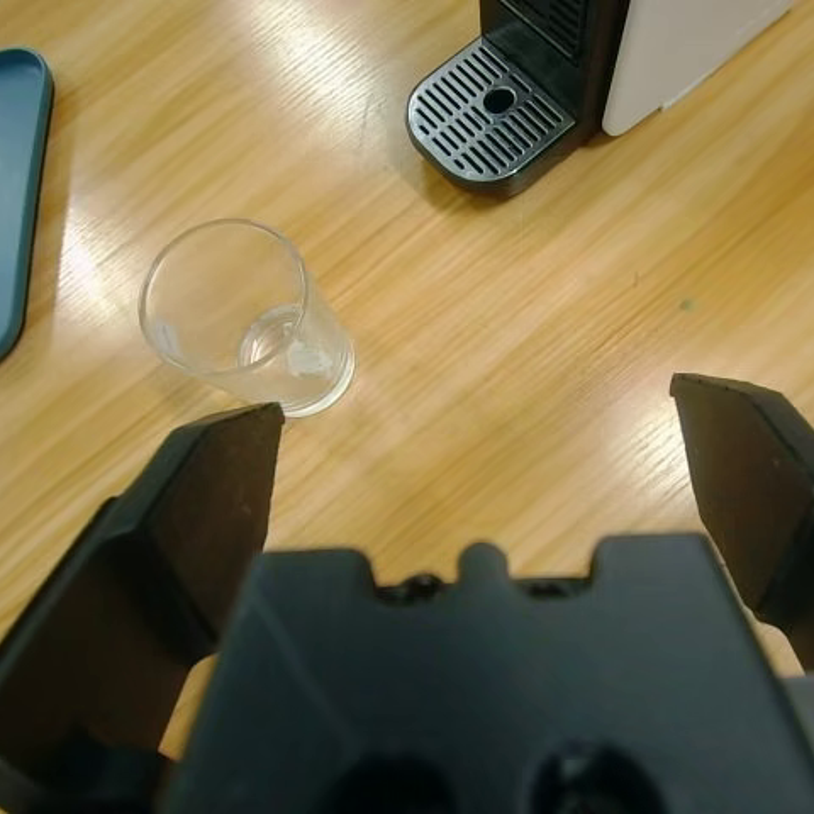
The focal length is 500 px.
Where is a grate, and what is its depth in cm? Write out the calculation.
Position in the image: (480, 117)
Edge pixels: (439, 162), (525, 75)
Size in the image = sqrt((525 - 439)^2 + (162 - 75)^2) = 122 px
Physical size ≈ 7.4 cm
Depth = focal length * physical size / size in the image = 500 * 7.4 / 122 = 30.3 cm
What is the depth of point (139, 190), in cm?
32.0
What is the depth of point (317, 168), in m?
0.317
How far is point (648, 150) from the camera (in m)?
0.309
